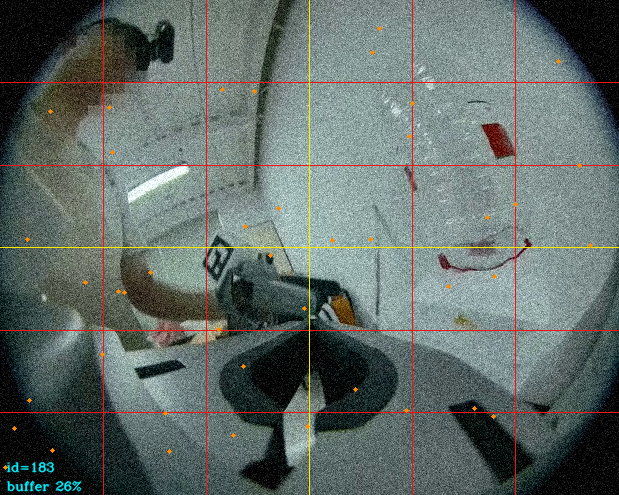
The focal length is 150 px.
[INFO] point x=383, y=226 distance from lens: 65 cm
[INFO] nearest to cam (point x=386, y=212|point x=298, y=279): Point x=298, y=279
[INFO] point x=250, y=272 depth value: 19 cm
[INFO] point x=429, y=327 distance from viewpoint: 26 cm
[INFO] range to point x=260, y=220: 320 cm
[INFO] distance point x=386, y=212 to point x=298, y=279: 56 cm
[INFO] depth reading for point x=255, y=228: 308 cm
